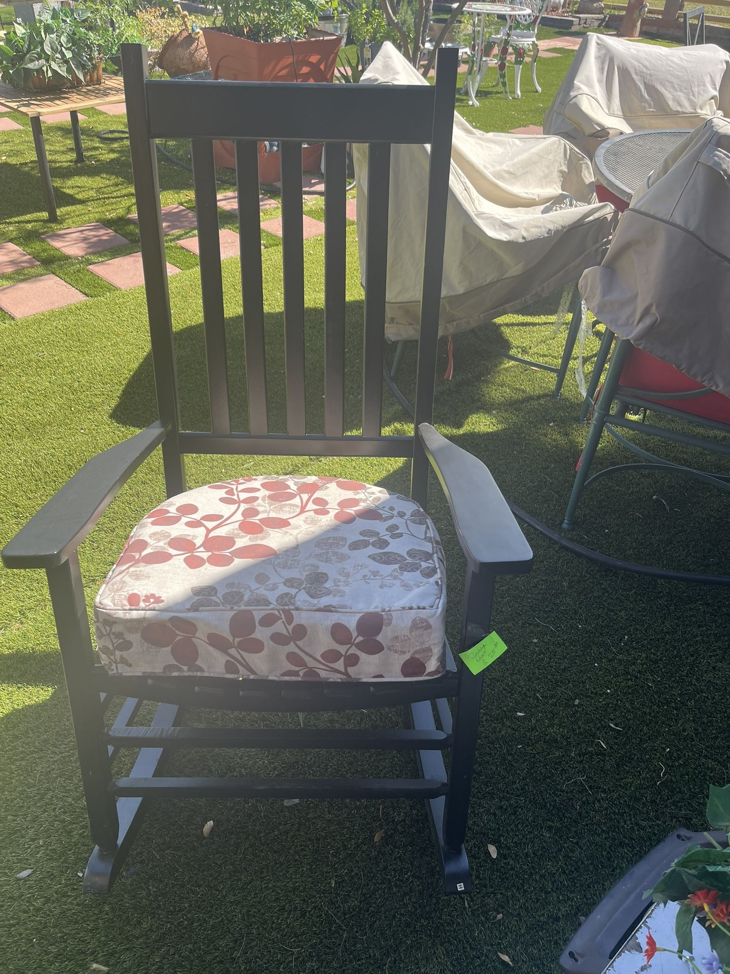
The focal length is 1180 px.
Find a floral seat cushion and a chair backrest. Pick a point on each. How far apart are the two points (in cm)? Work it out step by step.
Floral seat cushion: at (278, 585), depth ≈ 190.4 cm
Chair backrest: at (289, 131), depth ≈ 200.6 cm
Offset across the image ≈ 76.6 cm
Depth offset = 200.6 - 190.4 = 10.2 cm
Distance = √(offset across the image² + depth offset²) = √(76.6² + 10.2²) = 77.3 cm
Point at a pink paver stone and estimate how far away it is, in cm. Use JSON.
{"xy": [125, 271], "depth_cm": 398.4}
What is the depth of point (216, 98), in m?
1.98
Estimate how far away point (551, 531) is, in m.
2.81
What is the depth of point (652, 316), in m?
2.37
